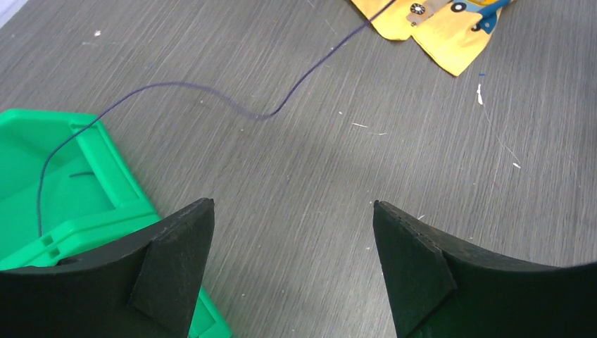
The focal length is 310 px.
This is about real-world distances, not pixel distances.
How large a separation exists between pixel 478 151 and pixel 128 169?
352mm

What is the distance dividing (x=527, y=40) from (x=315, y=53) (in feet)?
0.881

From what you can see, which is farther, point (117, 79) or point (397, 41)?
point (397, 41)

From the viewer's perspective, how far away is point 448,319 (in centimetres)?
7.7

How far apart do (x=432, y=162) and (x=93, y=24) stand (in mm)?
427

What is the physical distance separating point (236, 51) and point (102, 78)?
15.4cm

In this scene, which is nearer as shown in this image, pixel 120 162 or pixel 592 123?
pixel 120 162

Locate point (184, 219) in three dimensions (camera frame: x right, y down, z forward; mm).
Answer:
(-44, 18, 116)

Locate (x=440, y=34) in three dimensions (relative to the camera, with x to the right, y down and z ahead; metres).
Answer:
(0.173, -0.166, 0.367)

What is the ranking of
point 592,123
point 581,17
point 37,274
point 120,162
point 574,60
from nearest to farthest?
point 37,274 → point 120,162 → point 592,123 → point 574,60 → point 581,17

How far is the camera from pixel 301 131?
0.326 meters

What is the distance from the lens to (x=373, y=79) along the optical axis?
0.350 meters

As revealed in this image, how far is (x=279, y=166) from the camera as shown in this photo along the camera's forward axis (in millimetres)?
312

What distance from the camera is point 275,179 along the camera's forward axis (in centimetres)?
30.7

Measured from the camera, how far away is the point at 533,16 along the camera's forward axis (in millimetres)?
390

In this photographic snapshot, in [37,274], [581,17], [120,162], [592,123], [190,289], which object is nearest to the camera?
[37,274]

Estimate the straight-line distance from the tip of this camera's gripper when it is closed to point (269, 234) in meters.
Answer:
0.148

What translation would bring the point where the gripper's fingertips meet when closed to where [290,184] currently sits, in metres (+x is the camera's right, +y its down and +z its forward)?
(-0.005, -0.004, 0.156)

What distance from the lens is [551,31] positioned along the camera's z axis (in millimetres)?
382

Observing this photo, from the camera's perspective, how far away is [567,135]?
1.092 ft

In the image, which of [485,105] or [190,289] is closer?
[190,289]

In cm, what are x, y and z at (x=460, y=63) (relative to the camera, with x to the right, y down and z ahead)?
(19.2, -12.7, 35.8)

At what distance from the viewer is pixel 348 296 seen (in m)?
0.272

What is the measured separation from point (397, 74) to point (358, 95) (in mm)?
56

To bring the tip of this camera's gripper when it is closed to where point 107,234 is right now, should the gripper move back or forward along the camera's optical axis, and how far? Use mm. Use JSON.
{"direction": "forward", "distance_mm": 72}

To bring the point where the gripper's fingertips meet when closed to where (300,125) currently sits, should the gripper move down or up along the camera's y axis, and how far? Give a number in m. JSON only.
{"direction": "up", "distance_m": 0.067}

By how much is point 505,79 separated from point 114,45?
0.464 m
